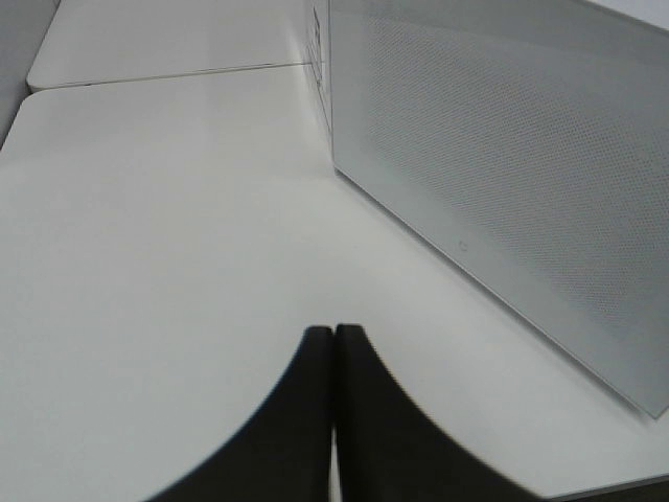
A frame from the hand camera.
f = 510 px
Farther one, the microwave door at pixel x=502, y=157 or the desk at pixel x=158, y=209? Between the microwave door at pixel x=502, y=157 and the desk at pixel x=158, y=209, the greater distance from the camera belongs to the desk.
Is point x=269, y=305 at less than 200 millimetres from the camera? Nope
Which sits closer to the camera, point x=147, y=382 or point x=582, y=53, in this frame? In the depth comparison of point x=147, y=382 and point x=582, y=53, the closer one is point x=582, y=53.
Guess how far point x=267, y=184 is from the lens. The range from the camera to point x=267, y=184 is 519 millimetres.
